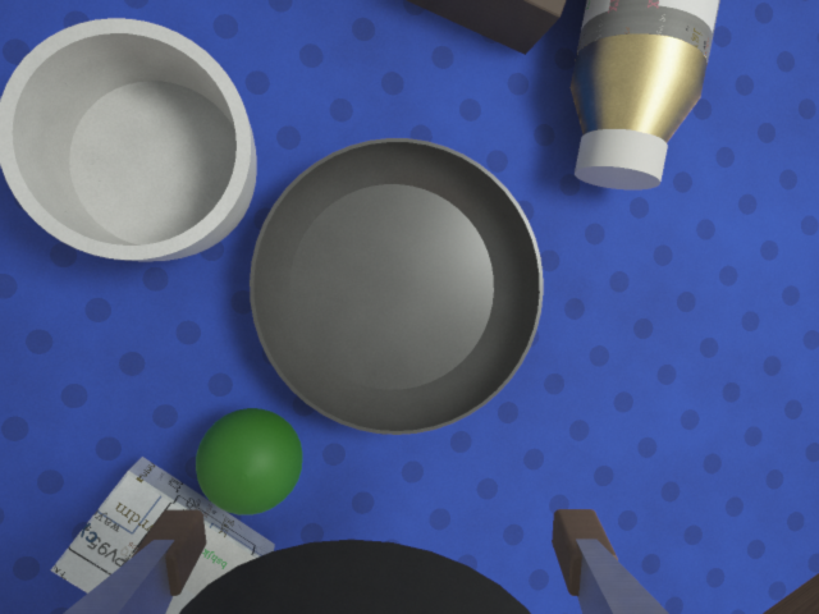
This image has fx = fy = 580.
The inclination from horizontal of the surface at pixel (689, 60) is 17 deg.
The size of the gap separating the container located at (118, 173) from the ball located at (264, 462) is 5 cm.
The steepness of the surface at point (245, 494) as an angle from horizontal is 20 deg.
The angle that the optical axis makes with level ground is 80 deg.
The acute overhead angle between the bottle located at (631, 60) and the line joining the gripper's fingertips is 78 deg.
